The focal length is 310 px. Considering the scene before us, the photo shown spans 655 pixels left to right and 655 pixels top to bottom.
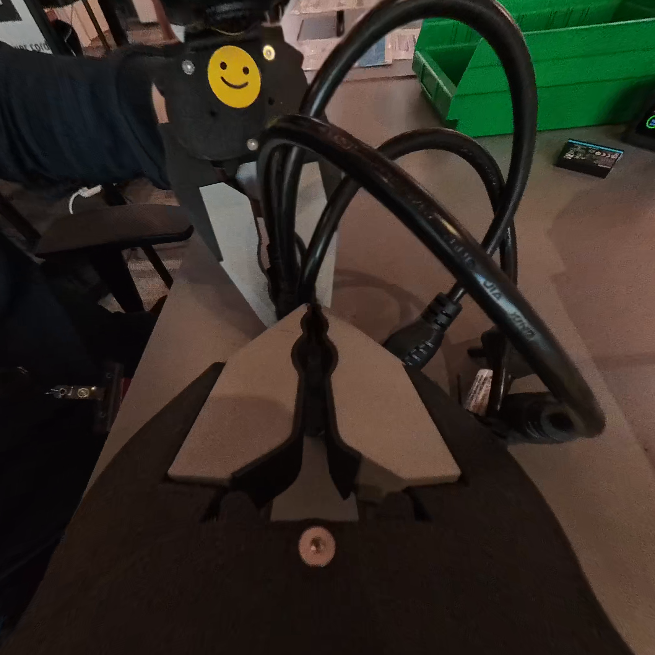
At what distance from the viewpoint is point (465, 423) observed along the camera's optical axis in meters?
0.08

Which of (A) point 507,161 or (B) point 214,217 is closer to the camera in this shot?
(B) point 214,217

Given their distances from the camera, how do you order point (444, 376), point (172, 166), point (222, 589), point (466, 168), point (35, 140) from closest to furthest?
point (222, 589) < point (172, 166) < point (444, 376) < point (35, 140) < point (466, 168)

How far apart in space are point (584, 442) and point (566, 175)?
1.027ft

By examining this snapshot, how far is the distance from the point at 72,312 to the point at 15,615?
287 mm

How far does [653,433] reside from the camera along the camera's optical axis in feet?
0.63

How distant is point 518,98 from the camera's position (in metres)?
0.12

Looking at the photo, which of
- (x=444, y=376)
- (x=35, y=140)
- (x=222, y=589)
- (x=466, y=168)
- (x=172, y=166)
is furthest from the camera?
(x=466, y=168)

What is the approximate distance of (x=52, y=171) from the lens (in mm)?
298

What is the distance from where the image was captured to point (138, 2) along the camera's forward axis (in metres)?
3.91

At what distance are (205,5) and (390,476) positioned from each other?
0.450 ft

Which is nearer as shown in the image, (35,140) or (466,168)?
(35,140)

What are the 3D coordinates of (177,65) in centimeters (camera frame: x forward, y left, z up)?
(14.9, 7.3, 12.5)

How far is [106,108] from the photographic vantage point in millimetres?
250

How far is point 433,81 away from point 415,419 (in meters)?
0.52

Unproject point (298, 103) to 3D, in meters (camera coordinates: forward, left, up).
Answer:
(0.165, 0.016, 0.117)

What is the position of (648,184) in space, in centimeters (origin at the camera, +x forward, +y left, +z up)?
(34.0, -33.4, 14.7)

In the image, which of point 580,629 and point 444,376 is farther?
point 444,376

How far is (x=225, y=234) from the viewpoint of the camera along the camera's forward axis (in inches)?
6.99

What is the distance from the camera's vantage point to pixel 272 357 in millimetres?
97

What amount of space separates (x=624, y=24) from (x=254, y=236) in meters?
0.45

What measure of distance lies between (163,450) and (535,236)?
1.146 ft

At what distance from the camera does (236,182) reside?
18.3cm
